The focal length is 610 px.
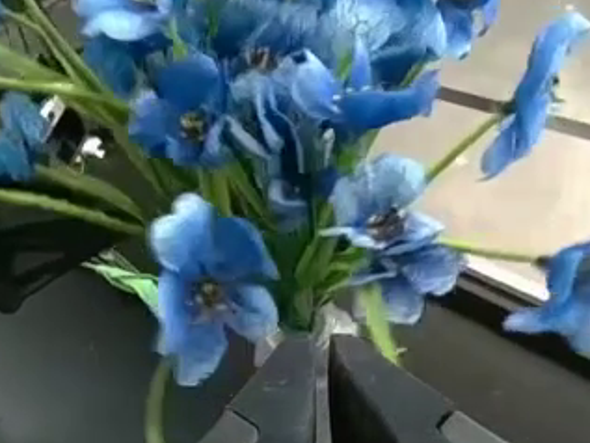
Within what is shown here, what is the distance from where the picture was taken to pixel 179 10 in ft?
0.517

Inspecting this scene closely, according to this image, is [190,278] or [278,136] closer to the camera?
[190,278]

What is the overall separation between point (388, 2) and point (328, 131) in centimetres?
3.4

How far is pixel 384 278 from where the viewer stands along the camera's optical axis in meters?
0.158

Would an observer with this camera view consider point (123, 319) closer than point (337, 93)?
No

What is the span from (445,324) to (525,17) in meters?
2.324

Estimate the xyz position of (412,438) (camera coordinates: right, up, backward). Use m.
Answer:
(0.013, -0.024, -0.067)

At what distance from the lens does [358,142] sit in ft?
0.494

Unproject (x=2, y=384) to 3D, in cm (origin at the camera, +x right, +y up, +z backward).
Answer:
(-23.3, -12.9, -46.3)

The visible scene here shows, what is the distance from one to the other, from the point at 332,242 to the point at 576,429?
279mm

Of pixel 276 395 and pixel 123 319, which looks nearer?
pixel 276 395

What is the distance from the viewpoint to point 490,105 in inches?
81.62

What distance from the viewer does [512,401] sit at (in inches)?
14.84

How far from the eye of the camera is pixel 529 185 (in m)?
1.736

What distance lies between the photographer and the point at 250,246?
122mm

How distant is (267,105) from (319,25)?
1.15 inches

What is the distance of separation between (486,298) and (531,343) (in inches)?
1.60

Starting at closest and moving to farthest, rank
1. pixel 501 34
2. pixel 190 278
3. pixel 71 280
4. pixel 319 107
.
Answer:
pixel 190 278 < pixel 319 107 < pixel 71 280 < pixel 501 34

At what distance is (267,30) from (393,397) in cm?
11.5

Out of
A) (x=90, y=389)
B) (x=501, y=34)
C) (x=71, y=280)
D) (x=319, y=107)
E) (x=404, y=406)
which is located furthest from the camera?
(x=501, y=34)

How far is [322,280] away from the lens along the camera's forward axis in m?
0.160

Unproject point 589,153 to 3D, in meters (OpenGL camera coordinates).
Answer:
(0.850, 0.194, -1.787)

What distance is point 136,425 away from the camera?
1.352ft
